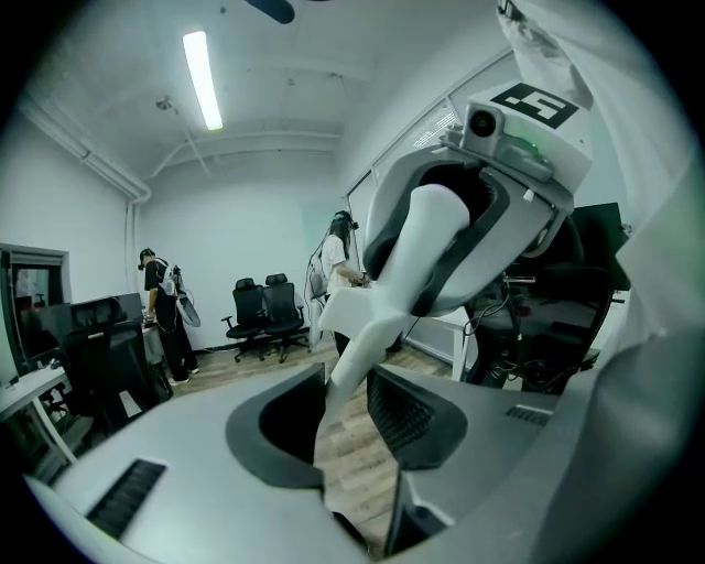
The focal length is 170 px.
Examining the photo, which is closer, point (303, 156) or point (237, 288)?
point (237, 288)

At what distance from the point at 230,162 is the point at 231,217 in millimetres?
1092

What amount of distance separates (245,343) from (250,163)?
123.79 inches

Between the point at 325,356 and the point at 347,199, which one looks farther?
the point at 347,199

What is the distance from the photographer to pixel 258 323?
2.19 meters

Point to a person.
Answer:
(161, 313)

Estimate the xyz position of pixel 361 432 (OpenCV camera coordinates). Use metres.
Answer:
(0.080, 1.014, 0.899)

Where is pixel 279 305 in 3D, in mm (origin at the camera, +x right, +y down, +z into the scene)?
(-1106, 358, 2472)

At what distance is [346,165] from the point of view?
8.498 ft

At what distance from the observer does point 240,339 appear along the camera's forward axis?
8.109ft

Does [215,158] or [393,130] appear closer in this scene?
[393,130]

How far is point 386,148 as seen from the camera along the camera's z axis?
163.2 cm

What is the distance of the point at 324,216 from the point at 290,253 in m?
0.93

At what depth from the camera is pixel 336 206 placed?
298.2cm

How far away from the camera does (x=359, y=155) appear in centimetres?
220.3

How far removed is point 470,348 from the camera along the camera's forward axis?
1.27m

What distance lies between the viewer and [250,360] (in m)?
2.02

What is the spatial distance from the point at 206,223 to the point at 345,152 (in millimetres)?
2672
